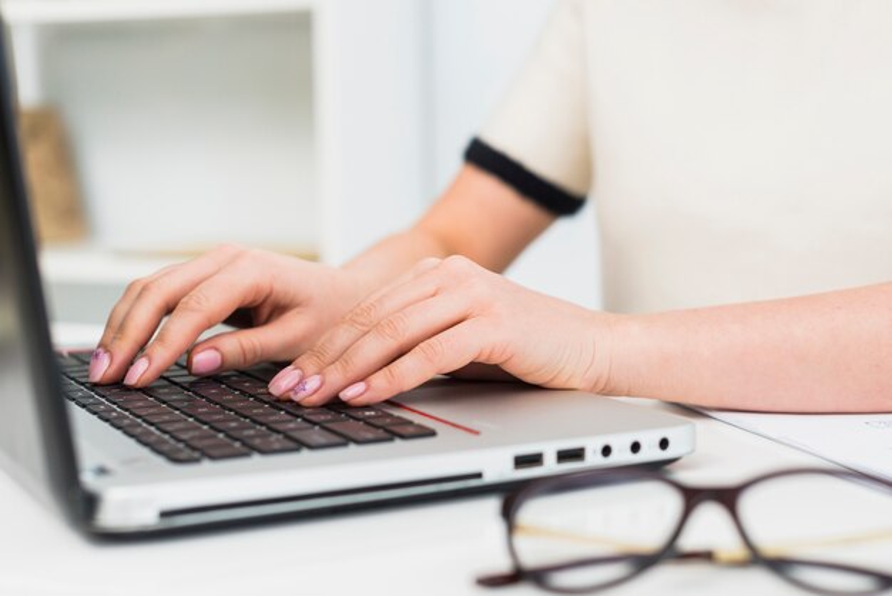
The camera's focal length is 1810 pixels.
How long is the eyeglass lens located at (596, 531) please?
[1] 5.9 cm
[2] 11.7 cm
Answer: [1] 5.9 cm
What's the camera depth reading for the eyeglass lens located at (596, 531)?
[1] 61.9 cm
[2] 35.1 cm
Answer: [1] 61.9 cm
